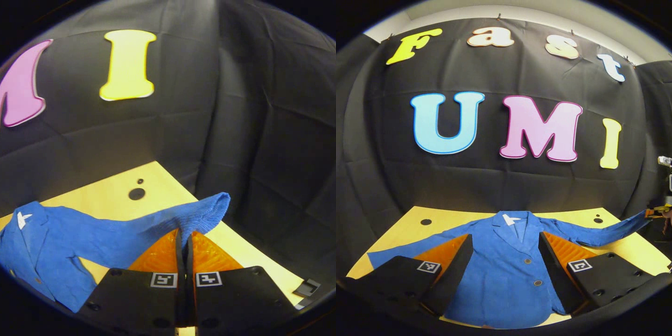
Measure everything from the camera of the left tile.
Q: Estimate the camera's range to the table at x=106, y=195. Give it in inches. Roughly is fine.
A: I'd say 17 in.
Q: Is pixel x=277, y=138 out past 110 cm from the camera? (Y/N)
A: N
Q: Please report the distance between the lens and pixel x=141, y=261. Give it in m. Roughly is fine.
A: That's 0.08 m.
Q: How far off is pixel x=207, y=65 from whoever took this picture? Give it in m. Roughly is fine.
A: Depth: 0.45 m.
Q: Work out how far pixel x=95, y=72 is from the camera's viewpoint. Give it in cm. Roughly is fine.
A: Depth: 29 cm.
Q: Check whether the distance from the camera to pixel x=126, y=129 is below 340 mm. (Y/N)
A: N
